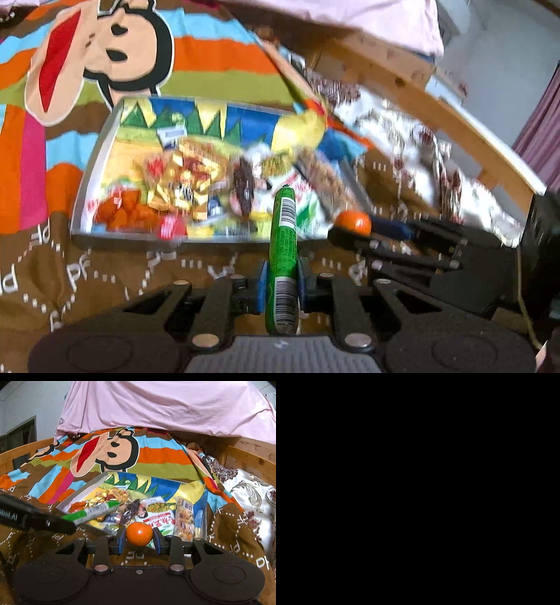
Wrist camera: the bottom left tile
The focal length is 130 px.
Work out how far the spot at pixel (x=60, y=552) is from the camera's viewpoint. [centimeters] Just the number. 7
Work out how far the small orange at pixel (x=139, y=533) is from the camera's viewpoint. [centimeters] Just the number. 13
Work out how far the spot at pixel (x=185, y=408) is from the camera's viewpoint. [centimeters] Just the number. 50
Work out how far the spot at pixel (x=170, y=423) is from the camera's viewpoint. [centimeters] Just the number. 57
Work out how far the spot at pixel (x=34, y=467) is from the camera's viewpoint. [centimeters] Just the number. 40
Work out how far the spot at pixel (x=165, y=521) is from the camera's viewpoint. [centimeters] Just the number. 27
